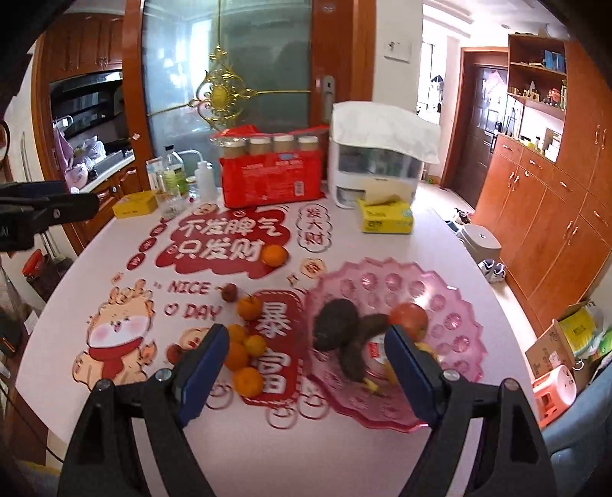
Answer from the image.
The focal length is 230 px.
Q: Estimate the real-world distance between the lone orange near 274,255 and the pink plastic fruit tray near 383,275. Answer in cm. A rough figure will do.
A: approximately 20 centimeters
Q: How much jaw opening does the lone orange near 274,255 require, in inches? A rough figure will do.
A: approximately 2 inches
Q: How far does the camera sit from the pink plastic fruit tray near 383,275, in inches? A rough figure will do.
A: approximately 15 inches
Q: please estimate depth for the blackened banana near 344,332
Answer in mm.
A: approximately 275 millimeters
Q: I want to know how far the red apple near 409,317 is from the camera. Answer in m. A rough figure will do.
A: approximately 0.30 meters
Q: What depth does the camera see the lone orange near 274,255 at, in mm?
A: approximately 447 millimeters
